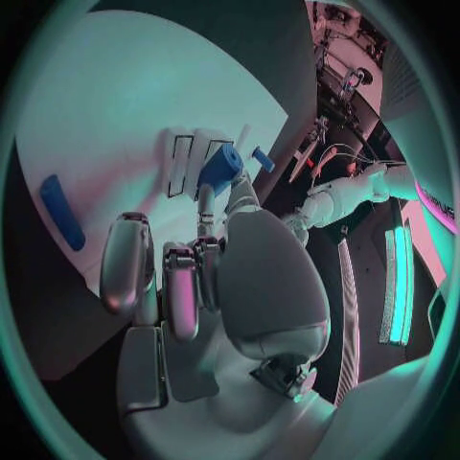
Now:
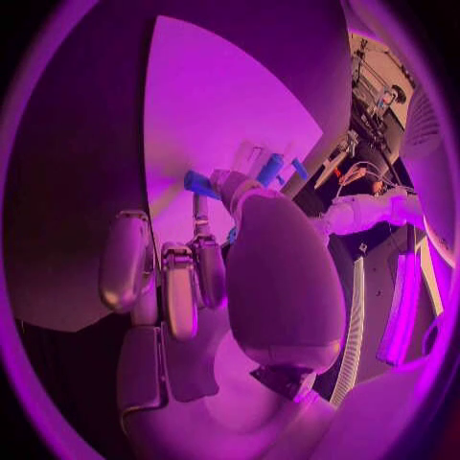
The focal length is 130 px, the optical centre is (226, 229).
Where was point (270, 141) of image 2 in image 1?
[211, 127]
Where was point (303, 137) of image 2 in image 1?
[262, 121]
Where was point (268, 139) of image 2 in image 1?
[207, 124]
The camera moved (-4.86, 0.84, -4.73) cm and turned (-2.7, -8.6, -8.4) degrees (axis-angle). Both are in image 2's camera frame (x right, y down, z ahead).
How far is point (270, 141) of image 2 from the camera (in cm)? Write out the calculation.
Match in image 1: (211, 127)
Lens distortion: too large to triangulate
Depth ≈ 16.7 cm
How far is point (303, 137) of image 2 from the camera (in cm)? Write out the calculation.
Match in image 1: (262, 121)
Lens distortion: too large to triangulate
Depth ≈ 21.3 cm
